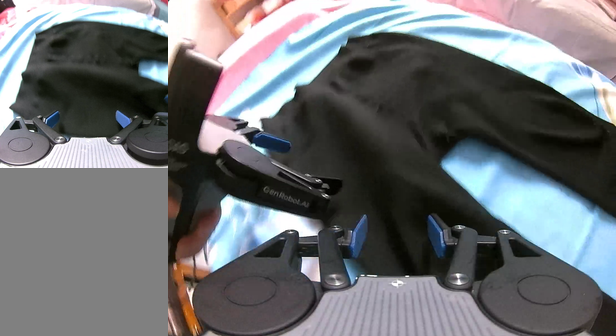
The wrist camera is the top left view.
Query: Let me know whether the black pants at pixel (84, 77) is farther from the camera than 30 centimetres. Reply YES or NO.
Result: NO
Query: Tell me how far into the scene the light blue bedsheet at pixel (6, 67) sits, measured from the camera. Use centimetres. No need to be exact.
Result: 20
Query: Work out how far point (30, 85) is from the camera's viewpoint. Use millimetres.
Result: 176
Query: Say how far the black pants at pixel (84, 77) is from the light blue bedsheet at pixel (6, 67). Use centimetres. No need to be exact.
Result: 22
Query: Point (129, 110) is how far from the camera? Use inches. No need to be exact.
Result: 6
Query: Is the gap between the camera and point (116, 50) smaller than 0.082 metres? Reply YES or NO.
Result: NO
